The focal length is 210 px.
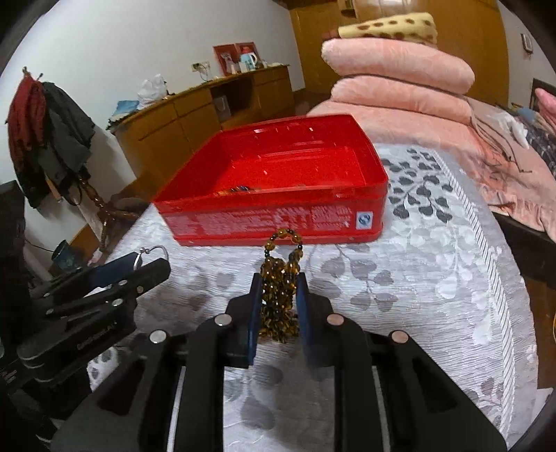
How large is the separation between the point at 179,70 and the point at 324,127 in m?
2.128

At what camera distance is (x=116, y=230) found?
1271mm

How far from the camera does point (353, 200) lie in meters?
0.170

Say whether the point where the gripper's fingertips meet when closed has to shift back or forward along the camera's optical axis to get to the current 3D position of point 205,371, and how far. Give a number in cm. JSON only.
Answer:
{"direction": "back", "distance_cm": 8.0}

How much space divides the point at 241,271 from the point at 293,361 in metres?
0.104

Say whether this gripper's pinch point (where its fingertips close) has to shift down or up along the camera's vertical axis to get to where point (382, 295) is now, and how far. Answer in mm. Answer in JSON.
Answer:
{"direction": "down", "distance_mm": 20}

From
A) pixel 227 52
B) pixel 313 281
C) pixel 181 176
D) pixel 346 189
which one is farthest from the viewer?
pixel 227 52

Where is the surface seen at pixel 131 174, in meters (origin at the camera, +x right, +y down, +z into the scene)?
(-1.329, -0.483, 1.551)

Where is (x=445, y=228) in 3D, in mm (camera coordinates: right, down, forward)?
(188, 1, 187)

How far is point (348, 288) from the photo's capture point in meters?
0.172

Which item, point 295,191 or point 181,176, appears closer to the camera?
point 295,191

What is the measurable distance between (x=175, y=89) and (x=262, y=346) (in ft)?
7.495

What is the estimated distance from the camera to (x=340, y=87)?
75.0 cm

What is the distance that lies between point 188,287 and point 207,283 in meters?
0.023

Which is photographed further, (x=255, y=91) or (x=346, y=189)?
(x=255, y=91)

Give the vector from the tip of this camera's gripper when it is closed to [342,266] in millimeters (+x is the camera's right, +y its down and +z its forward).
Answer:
(57, -2, 60)

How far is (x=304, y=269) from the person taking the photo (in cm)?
19.6

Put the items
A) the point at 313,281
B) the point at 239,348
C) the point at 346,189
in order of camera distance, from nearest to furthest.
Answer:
the point at 239,348, the point at 346,189, the point at 313,281

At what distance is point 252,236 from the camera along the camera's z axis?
0.219 meters

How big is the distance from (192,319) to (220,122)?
6.370 feet

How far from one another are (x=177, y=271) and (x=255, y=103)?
2.264 m

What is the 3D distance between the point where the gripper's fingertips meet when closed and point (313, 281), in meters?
0.064

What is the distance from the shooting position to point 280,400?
4.51 inches

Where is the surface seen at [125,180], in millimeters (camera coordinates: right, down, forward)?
(-1366, -426, 1519)

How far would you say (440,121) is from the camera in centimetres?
56.1

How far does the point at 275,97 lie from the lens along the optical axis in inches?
86.29

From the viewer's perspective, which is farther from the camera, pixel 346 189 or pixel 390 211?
pixel 390 211
